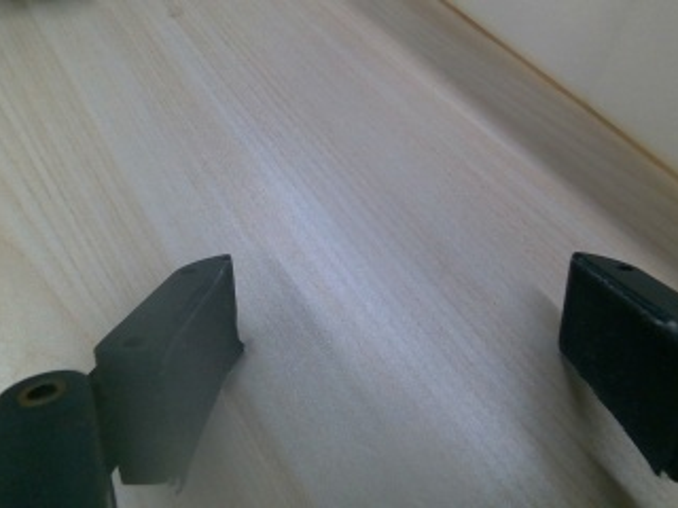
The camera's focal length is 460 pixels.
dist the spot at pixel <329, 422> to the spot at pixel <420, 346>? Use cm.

I'd say 2.6 centimetres.

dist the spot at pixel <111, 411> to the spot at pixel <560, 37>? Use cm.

I'd say 13.8 centimetres.

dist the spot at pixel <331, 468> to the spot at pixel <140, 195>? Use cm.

I'd say 8.7 centimetres.

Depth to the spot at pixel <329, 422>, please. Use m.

The camera is 0.096 metres from the spot at pixel <329, 422>.

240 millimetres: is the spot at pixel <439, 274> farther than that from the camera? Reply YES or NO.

NO

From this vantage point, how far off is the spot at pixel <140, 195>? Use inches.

Its depth is about 5.0 inches.

